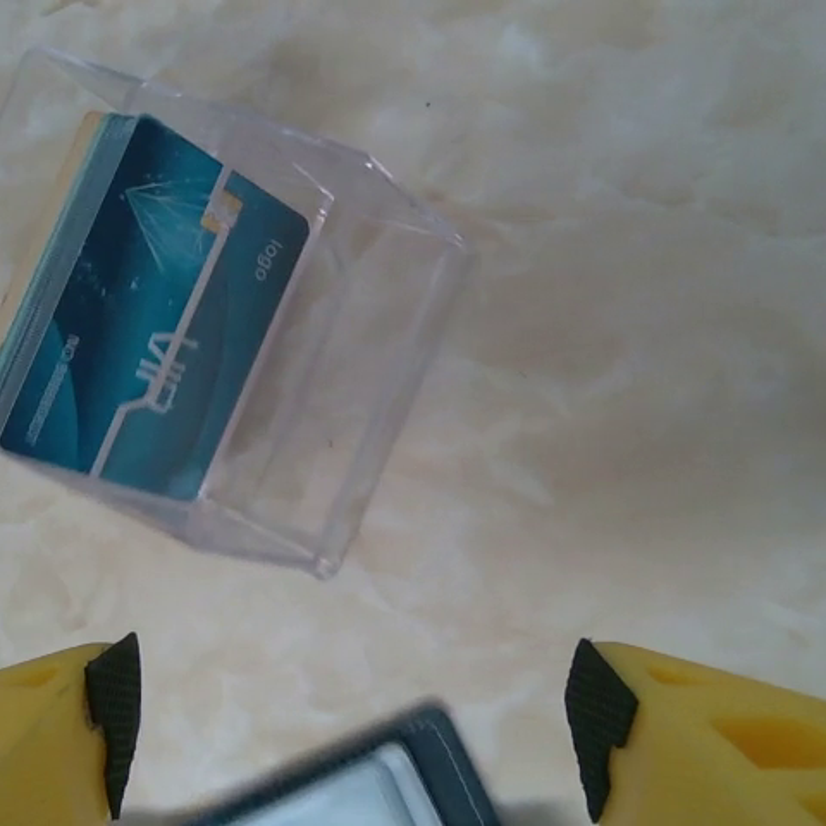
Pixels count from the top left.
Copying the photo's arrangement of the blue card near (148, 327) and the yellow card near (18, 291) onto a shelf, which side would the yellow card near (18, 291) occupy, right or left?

left

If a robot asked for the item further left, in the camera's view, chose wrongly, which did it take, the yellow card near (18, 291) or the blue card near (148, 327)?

the blue card

